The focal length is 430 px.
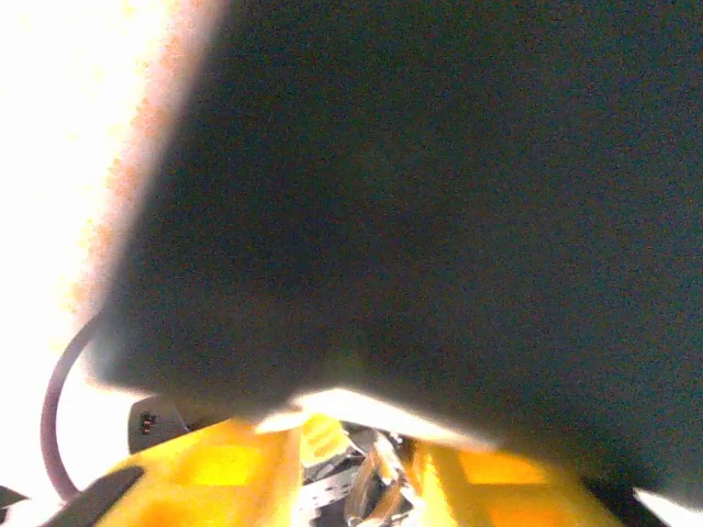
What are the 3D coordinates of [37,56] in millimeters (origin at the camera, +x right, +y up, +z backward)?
(-415, 265, -555)

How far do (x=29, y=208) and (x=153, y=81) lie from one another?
24.5 cm

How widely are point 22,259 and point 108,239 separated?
0.376 feet

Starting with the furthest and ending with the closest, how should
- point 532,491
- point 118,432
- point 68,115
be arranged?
point 118,432
point 68,115
point 532,491

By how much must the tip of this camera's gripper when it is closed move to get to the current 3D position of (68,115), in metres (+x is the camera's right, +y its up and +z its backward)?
(-0.391, 0.231, -0.484)

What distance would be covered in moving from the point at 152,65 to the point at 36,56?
0.453 feet

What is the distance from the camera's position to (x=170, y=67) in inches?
23.50

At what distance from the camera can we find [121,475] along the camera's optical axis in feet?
0.201

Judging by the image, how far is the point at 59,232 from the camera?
0.604 m

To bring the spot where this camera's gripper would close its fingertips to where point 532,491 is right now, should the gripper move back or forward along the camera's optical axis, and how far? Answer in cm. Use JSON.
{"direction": "back", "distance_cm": 3.4}

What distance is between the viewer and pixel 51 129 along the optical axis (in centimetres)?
57.5

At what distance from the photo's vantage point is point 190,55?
1.964ft

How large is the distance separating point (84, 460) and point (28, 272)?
0.309m

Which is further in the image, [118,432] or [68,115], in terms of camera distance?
[118,432]

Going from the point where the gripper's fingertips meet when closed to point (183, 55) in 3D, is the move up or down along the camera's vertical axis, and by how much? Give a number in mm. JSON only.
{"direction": "up", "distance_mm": 322}

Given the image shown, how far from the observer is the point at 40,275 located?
0.609 metres

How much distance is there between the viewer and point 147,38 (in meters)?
0.582

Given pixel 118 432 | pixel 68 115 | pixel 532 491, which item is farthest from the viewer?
pixel 118 432

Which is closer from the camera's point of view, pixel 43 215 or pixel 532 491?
pixel 532 491

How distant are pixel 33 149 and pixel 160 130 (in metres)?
0.165

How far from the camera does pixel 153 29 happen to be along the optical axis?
58.2 centimetres

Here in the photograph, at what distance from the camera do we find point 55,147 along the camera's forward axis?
58.1 centimetres

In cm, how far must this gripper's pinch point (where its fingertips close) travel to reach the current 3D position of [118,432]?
73.5

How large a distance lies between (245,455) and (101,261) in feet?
2.172

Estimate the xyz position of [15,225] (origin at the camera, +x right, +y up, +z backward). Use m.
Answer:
(-0.471, 0.047, -0.589)

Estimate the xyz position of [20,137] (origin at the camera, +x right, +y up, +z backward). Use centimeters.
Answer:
(-44.9, 16.3, -56.9)
